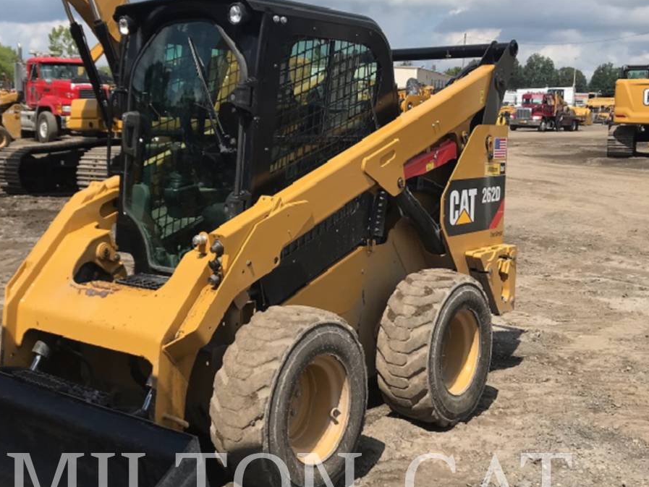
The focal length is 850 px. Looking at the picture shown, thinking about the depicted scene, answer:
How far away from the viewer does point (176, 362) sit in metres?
3.45

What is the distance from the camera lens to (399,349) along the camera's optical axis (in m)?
4.44

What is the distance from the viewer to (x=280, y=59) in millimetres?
4012

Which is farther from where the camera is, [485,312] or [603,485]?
[485,312]

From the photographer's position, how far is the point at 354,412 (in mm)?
3944

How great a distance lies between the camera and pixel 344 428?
391 centimetres

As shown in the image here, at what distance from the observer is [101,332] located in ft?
11.8

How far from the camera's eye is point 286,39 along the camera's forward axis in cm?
402

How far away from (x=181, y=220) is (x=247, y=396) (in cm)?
118

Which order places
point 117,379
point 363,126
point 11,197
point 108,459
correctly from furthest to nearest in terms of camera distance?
point 11,197 > point 363,126 > point 117,379 > point 108,459

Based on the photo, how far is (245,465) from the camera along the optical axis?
339cm

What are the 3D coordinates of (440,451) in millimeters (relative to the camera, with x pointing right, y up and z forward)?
(605, -1086, 4448)

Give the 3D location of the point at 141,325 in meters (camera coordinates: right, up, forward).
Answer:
(-0.76, -0.34, 3.47)

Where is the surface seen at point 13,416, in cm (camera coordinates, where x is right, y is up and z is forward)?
(-133, -74, 354)

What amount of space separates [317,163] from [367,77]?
62 cm

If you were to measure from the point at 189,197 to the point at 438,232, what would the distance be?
1610 mm

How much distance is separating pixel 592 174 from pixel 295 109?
1643 cm

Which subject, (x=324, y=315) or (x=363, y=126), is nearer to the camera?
(x=324, y=315)

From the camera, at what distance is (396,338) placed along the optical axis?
446cm

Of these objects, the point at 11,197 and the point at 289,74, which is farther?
the point at 11,197

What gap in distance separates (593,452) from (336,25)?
8.41 feet

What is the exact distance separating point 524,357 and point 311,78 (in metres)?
2.97

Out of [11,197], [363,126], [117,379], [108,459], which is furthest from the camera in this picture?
[11,197]
